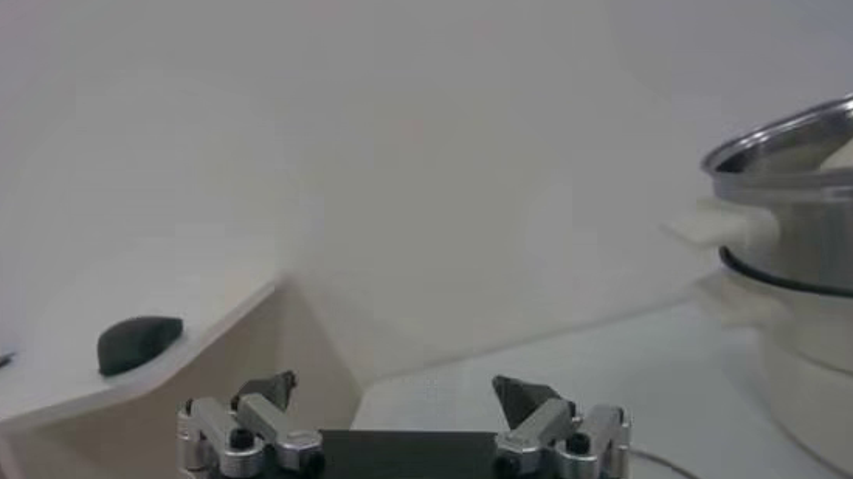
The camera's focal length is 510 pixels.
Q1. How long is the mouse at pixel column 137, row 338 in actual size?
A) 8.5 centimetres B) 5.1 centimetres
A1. A

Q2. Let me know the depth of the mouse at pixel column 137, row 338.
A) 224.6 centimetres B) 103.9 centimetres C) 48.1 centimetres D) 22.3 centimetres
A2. C

